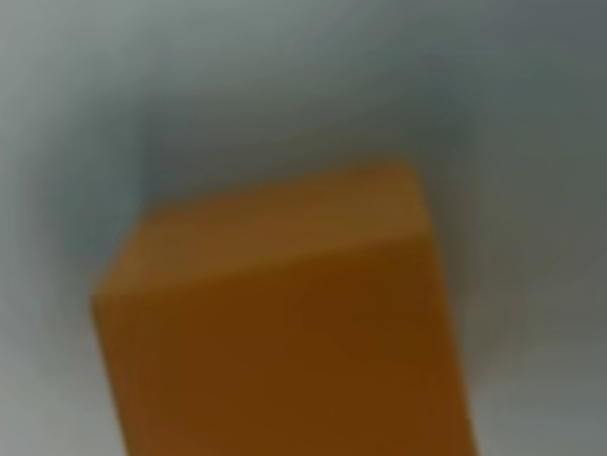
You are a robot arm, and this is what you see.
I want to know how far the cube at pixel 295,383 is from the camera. Roughly 13 cm from the viewpoint.
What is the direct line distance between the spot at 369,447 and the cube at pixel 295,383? Looks like 1 cm.
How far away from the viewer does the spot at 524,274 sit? Maybe 16 cm.
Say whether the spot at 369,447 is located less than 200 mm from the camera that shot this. Yes
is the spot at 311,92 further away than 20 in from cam No
